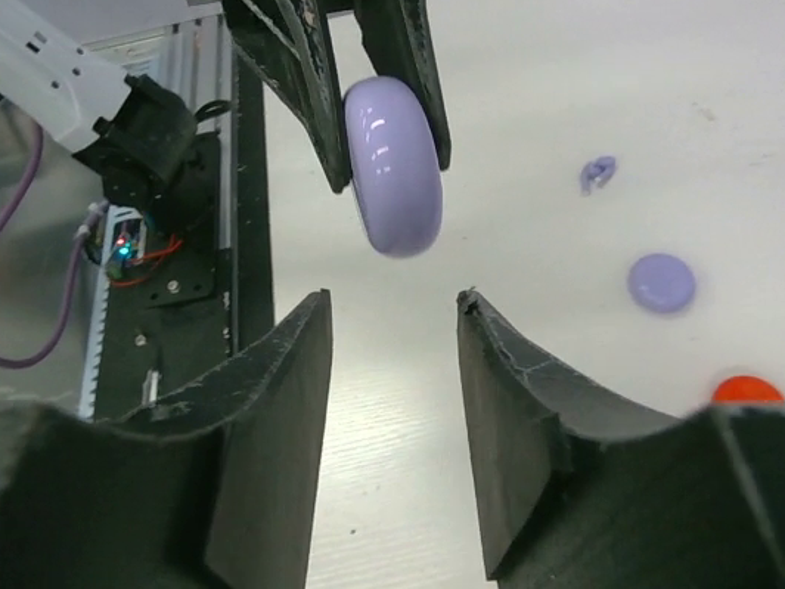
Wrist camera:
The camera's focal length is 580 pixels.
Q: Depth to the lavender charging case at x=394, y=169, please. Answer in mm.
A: 136 mm.
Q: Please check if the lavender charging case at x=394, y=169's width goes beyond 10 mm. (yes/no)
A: Yes.
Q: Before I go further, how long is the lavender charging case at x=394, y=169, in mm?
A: 47 mm.
